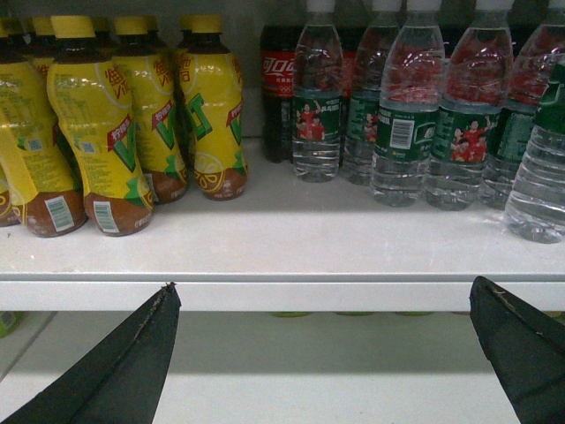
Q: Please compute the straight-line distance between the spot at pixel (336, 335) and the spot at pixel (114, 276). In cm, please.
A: 37.0 centimetres
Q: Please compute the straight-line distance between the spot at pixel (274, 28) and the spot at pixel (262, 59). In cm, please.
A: 4.1 centimetres
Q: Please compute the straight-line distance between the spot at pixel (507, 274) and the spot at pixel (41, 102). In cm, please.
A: 45.5 centimetres
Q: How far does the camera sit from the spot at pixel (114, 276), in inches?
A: 12.8 inches
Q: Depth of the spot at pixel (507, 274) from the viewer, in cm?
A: 32.3 centimetres
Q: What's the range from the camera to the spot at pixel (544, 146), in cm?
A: 32.6 centimetres
